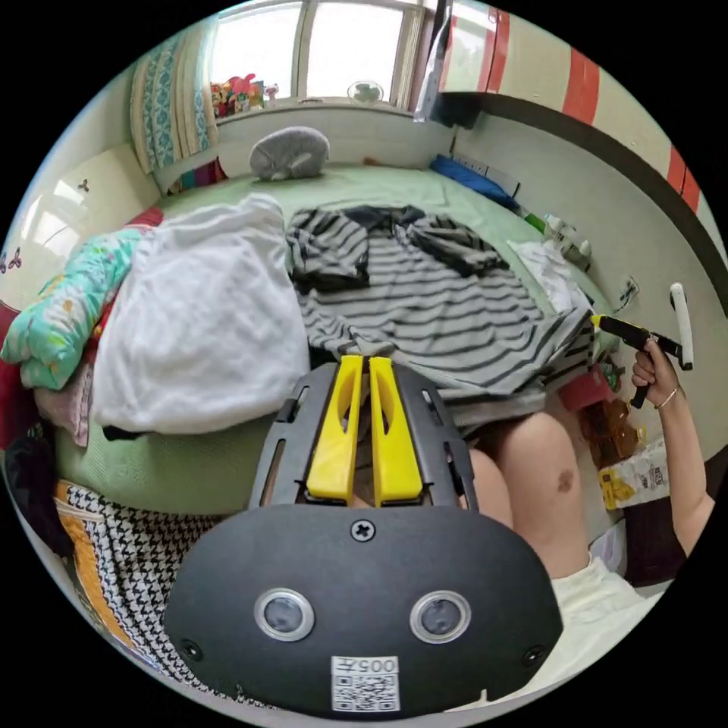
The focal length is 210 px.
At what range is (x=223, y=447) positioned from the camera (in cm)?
20.8

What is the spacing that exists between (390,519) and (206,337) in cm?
22.1

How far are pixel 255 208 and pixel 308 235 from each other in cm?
13.1

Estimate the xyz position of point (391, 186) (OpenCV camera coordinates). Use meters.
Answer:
(0.107, -0.814, 0.734)

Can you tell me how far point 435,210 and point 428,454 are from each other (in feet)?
2.645

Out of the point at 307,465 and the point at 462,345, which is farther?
the point at 462,345

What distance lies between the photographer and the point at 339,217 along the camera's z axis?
0.419m

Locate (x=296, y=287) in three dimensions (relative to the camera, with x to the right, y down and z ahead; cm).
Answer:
(-11.8, -13.7, 32.5)

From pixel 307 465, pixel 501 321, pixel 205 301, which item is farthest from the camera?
pixel 501 321

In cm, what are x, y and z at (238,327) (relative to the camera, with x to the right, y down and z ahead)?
(-13.6, -4.4, 19.9)

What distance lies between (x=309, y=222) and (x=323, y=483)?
51.4 cm

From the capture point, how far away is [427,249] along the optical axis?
16.72 inches

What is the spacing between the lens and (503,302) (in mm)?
378

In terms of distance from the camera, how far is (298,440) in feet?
0.247

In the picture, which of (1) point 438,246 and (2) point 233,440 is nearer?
(2) point 233,440

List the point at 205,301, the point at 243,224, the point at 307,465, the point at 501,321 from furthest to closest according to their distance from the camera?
the point at 501,321
the point at 243,224
the point at 205,301
the point at 307,465

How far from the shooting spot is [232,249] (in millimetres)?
222

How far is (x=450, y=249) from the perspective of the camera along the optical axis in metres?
0.411

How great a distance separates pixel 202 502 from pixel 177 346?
0.205 meters

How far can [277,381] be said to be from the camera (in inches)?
8.25

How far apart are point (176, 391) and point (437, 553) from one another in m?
0.222

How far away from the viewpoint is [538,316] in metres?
0.373
